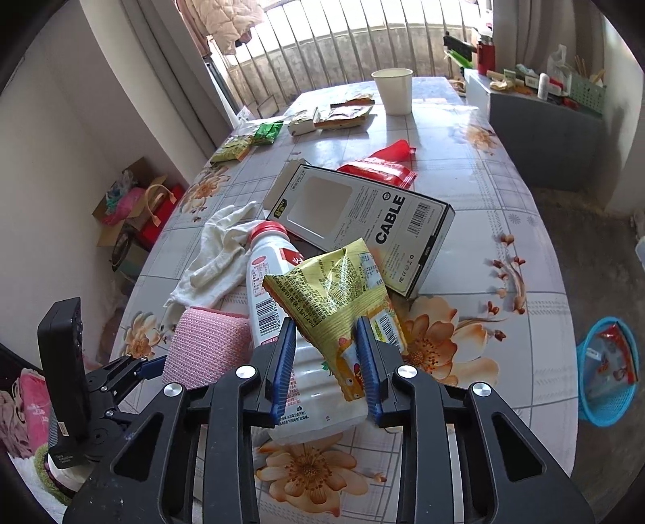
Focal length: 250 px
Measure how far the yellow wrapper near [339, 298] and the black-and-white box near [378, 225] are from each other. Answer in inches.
4.1 in
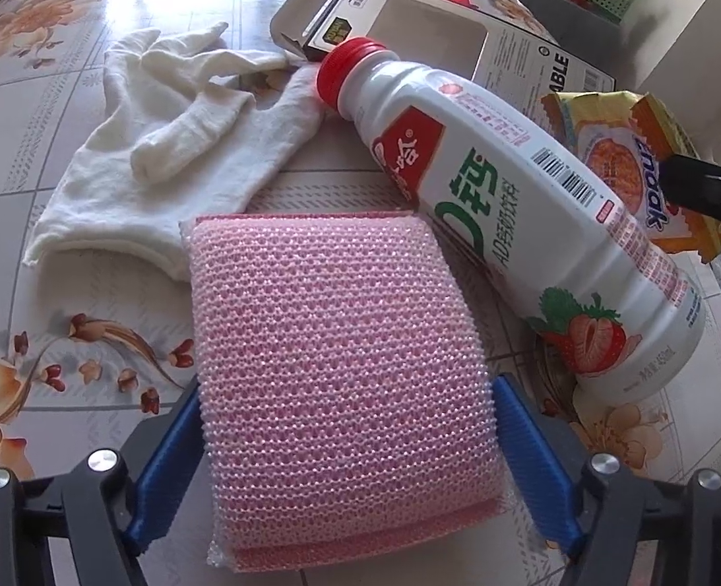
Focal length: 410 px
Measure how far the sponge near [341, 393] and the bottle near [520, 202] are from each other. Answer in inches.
3.4 in
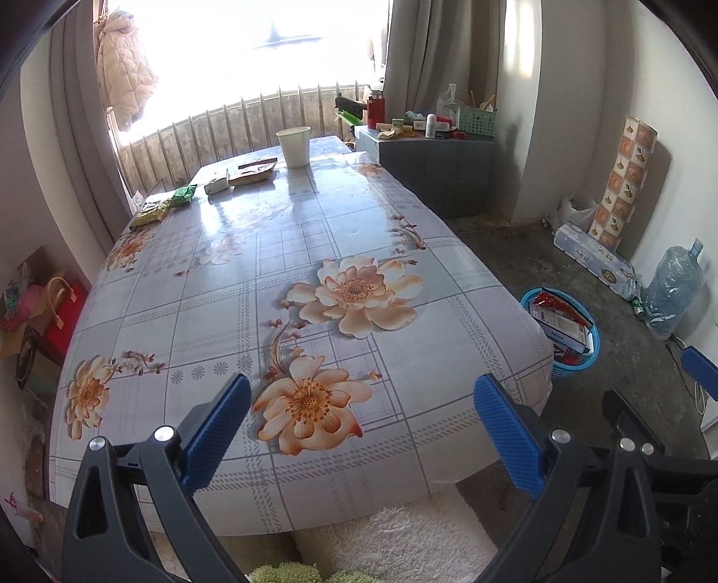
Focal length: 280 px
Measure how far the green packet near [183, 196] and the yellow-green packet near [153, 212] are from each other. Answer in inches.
3.0 in
